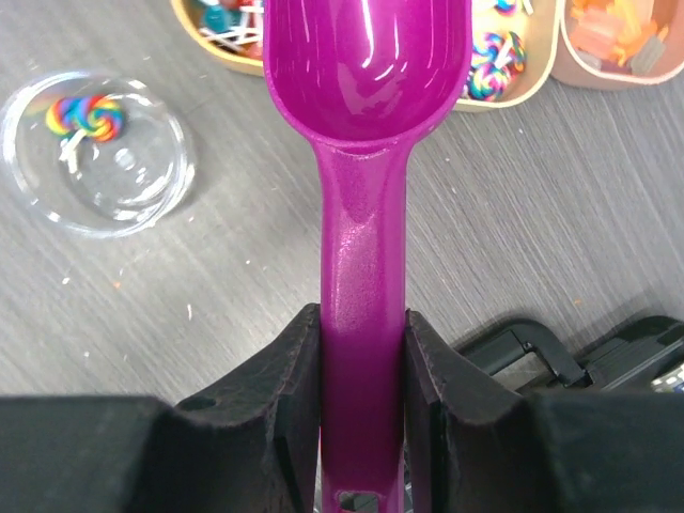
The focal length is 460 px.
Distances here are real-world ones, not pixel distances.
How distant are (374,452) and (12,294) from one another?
282mm

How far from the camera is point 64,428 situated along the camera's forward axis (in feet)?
0.11

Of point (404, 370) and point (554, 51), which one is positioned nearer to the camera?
point (404, 370)

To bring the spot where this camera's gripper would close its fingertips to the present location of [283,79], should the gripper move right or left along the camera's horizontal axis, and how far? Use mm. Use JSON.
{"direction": "left", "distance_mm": 23}

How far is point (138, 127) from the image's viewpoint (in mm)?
292

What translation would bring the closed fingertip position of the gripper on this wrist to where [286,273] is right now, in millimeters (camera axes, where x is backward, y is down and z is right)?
(-169, -9, -44)

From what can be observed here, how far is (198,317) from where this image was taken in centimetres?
31.6

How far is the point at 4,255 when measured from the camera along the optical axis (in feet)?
0.97

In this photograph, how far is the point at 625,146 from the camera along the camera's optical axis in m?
0.33

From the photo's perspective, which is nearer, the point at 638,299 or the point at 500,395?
the point at 500,395

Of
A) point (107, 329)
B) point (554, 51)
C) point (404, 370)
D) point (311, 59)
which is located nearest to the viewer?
point (404, 370)

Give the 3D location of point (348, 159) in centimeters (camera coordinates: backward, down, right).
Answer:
(-12.0, -2.5, 0.2)

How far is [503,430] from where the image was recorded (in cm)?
4.2

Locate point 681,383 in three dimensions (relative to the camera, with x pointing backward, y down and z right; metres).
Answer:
(-0.301, 0.088, 0.235)

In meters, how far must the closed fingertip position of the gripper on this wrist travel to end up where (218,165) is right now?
0.19

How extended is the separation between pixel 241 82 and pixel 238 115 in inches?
0.80

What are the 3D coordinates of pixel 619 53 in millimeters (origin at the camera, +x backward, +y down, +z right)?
(-297, -136, 186)

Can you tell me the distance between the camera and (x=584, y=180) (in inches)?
13.14

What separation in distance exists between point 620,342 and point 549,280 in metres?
0.07

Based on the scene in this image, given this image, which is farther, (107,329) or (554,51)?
(107,329)

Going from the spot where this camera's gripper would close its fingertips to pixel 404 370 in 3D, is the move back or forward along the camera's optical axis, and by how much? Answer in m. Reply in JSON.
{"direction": "back", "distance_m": 0.032}

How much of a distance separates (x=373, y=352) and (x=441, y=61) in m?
0.08

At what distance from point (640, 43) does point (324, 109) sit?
0.28 metres

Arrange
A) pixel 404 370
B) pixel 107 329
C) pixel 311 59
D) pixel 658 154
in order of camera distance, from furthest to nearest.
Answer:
1. pixel 658 154
2. pixel 107 329
3. pixel 311 59
4. pixel 404 370

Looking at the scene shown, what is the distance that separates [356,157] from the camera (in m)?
0.12

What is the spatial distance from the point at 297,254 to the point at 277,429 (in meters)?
0.25

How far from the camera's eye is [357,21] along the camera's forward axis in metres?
0.14
